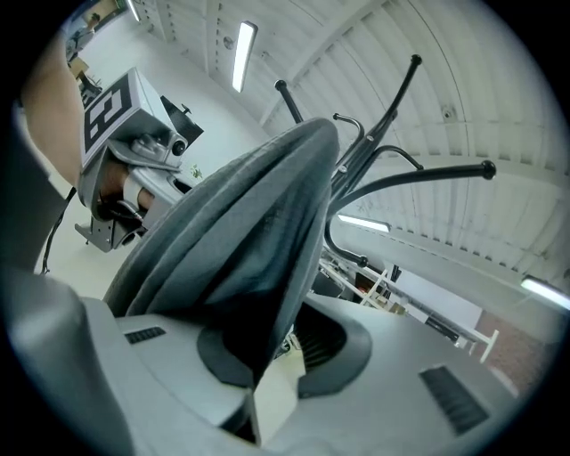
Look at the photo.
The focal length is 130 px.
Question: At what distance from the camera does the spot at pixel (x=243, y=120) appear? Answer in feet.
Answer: around 7.7 ft

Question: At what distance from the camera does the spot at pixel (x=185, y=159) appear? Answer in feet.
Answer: around 6.9 ft

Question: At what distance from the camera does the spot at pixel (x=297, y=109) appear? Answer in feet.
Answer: around 0.6 ft

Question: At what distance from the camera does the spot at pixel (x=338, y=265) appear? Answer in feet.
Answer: around 11.7 ft

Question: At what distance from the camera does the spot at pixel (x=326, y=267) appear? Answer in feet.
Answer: around 8.9 ft

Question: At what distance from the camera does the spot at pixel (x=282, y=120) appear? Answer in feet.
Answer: around 7.2 ft

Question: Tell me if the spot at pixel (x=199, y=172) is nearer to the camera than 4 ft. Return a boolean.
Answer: false

